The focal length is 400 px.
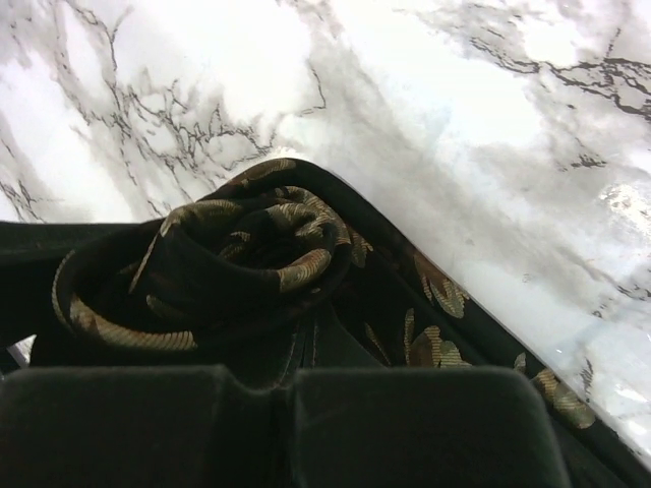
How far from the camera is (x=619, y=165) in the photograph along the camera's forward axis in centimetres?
10.7

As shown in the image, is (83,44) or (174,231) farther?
(83,44)

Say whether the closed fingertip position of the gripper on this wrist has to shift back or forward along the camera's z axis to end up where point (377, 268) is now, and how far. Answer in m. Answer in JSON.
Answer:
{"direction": "back", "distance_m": 0.020}

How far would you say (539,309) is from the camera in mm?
122

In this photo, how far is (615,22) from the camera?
102 mm

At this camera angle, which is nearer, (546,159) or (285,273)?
(285,273)

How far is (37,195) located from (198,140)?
0.405 ft

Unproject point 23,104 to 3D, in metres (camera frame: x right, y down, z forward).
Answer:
(-0.163, -0.076, 0.212)

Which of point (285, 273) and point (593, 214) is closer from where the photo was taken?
point (285, 273)

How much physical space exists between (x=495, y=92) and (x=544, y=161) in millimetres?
25

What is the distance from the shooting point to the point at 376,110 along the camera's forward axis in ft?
0.435

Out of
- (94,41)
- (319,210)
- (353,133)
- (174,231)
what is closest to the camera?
(174,231)

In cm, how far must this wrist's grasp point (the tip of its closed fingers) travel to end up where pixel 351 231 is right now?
3.4

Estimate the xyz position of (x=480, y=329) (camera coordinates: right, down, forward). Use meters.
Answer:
(0.048, 0.027, 0.126)

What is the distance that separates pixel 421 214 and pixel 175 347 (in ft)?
0.289

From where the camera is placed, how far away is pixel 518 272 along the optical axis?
0.123 metres

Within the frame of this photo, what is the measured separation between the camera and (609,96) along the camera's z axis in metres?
0.106

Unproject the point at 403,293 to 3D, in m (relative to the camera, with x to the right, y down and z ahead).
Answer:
(0.024, 0.015, 0.128)

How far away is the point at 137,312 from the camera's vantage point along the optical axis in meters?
0.078

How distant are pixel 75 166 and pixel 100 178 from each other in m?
0.019

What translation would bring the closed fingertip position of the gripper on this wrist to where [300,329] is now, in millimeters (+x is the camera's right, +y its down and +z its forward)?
(-1, 1, -49)

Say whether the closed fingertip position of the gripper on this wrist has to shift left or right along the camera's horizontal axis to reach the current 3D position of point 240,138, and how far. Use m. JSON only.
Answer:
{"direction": "left", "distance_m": 0.028}

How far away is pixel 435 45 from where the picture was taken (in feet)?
0.398

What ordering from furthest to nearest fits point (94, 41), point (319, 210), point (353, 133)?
point (94, 41), point (353, 133), point (319, 210)

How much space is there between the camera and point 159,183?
0.591 feet

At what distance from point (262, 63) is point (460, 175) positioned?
0.083 metres
